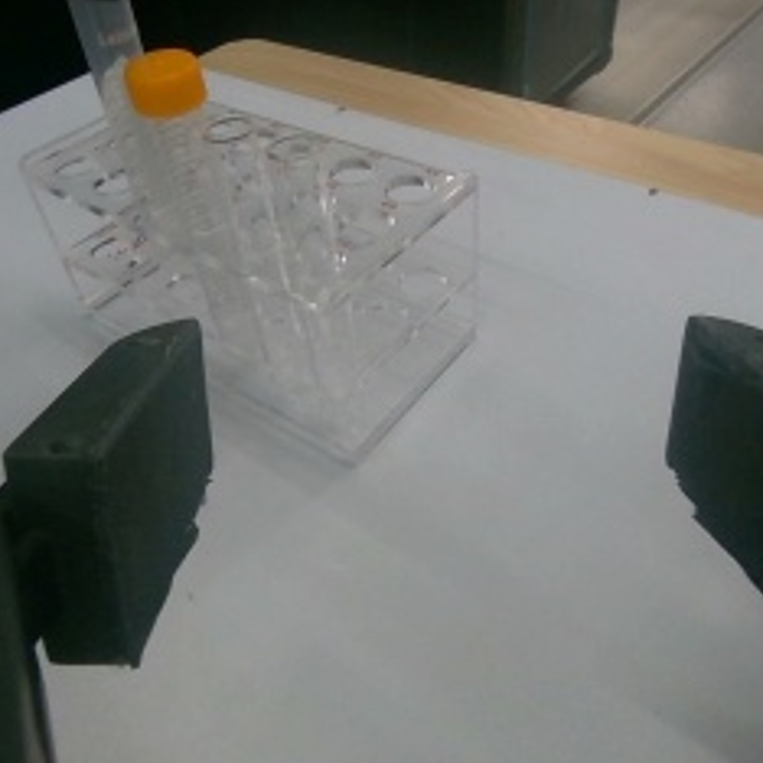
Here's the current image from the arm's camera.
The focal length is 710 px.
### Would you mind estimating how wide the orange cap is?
2.0 centimetres

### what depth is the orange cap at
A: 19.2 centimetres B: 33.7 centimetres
A

